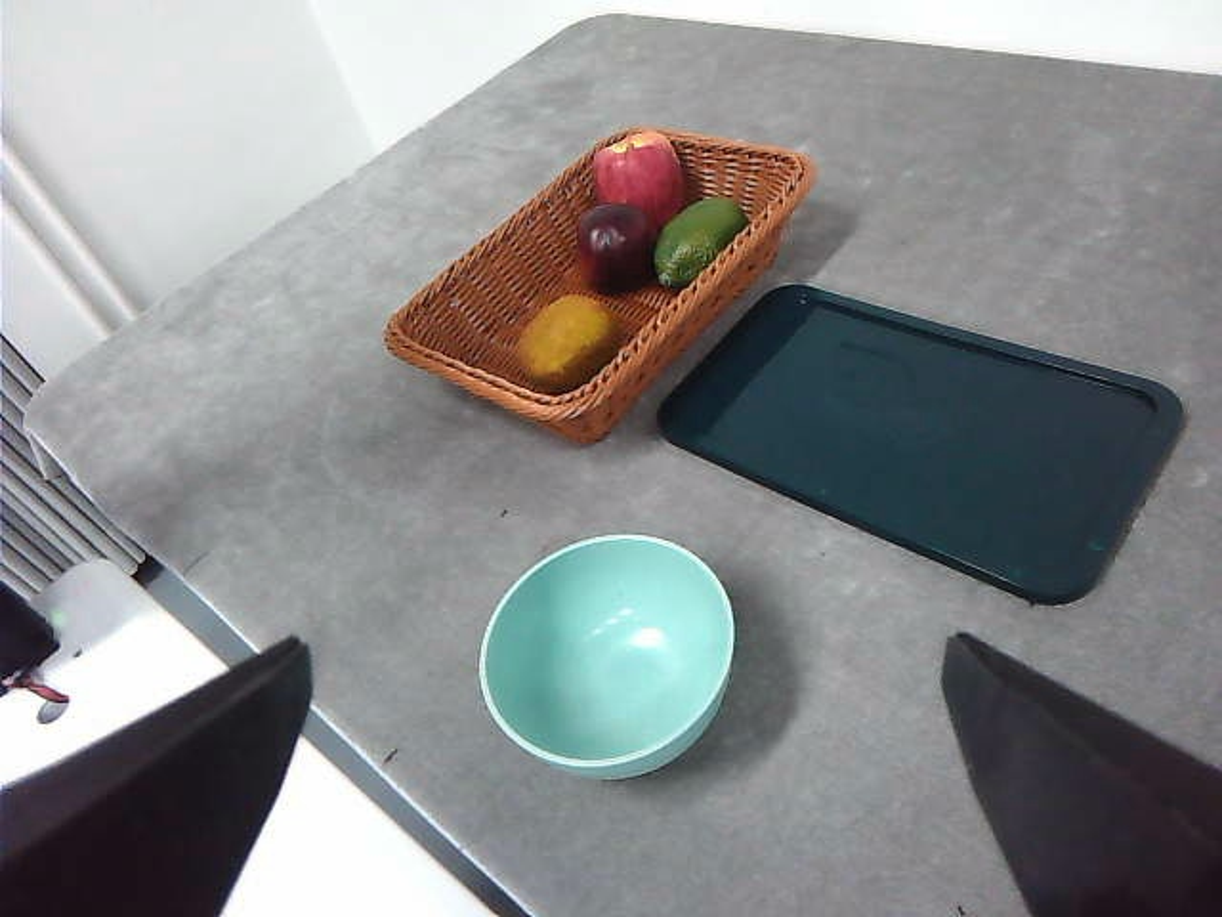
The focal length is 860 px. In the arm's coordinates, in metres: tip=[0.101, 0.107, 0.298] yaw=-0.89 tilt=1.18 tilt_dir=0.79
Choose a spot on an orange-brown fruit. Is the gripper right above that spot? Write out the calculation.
Orange-brown fruit: pixel (566, 337)
Going straight down, the gripper lands: below the picture
Offset right in the picture ~ -0.096 m
Offset up in the picture ~ 0.380 m
Picture right, in the arm's axes = (cos(yaw), sin(yaw)) = (cos(-0.89), sin(-0.89)) = (0.629, -0.777)
Picture up, in the arm's axes = (-sin(yaw), cos(yaw)) = (0.777, 0.629)
Move = offset right * picture right + offset up * picture up = -0.096 * (0.629, -0.777) + 0.380 * (0.777, 0.629) = (0.235, 0.314) m
Target = tip + move = (0.101, 0.107) + (0.235, 0.314) = (0.336, 0.421) m
Distance to move = sqrt(0.235**2 + 0.314**2) = 0.392 m
Lined up (within 0.02 m)? 0.392 >= 0.02, so no
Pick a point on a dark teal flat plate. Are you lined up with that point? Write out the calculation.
Dark teal flat plate: pixel (927, 430)
Going straight down, the gripper lands: below the picture
Offset right in the picture ~ 0.108 m
Offset up in the picture ~ 0.303 m
Picture right, in the arm's axes = (cos(yaw), sin(yaw)) = (cos(-0.89), sin(-0.89)) = (0.629, -0.777)
Picture up, in the arm's axes = (-sin(yaw), cos(yaw)) = (0.777, 0.629)
Move = offset right * picture right + offset up * picture up = 0.108 * (0.629, -0.777) + 0.303 * (0.777, 0.629) = (0.303, 0.107) m
Target = tip + move = (0.101, 0.107) + (0.303, 0.107) = (0.404, 0.214) m
Distance to move = sqrt(0.303**2 + 0.107**2) = 0.321 m
Lined up (within 0.02 m)? 0.321 >= 0.02, so no
